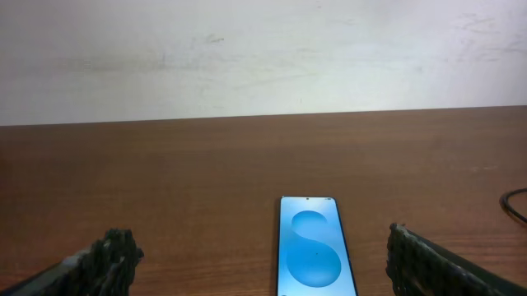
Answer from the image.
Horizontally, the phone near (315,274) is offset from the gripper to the right.
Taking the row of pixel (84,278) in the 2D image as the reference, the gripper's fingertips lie above it.
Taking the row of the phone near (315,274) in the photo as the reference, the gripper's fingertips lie above it.
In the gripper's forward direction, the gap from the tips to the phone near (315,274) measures 11 centimetres.
